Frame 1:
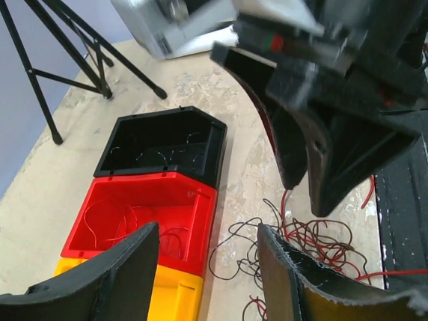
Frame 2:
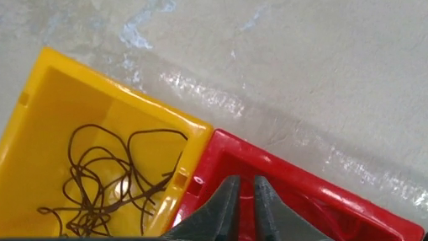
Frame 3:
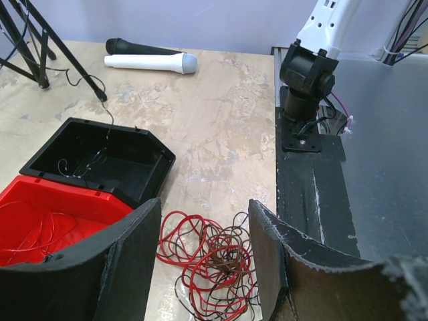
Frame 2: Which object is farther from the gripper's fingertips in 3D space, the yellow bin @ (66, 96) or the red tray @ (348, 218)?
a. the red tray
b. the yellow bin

b

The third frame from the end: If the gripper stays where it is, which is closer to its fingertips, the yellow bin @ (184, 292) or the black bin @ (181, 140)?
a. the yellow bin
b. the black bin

a

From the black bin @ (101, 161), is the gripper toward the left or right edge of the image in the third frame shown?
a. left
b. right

b

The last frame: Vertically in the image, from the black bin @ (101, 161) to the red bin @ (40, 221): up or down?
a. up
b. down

b

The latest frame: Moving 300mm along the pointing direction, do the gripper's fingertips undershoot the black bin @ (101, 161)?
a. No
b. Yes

a

